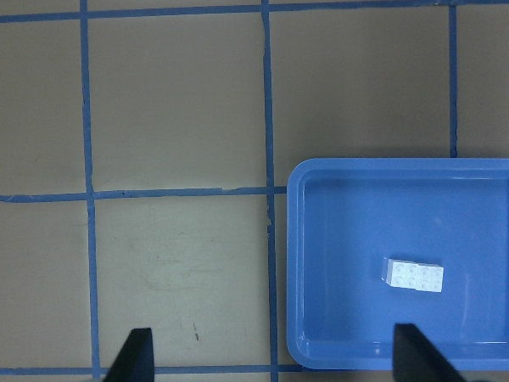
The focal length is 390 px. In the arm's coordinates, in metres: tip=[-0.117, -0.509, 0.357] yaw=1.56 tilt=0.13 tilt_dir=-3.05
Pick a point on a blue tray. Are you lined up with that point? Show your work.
Blue tray: at (360, 212)
Spot straight below the gripper: (255, 242)
Gap right in the image ≈ 0.140 m
Gap up in the image ≈ 0.036 m
Image right, in the arm's axes = (cos(yaw), sin(yaw)) = (cos(1.56), sin(1.56)) = (0.011, 1.000)
Image up, in the arm's axes = (-sin(yaw), cos(yaw)) = (-1.000, 0.011)
Move = gap right × image right + gap up × image up = 0.140 × (0.011, 1.000) + 0.036 × (-1.000, 0.011) = (-0.034, 0.140) m
Target = tip + move = (-0.117, -0.509) + (-0.034, 0.140) = (-0.151, -0.369) m
Length of the move = √((-0.034)² + 0.140²) = 0.144 m
Lined up (within 0.02 m)? 0.144 ≥ 0.02, so no
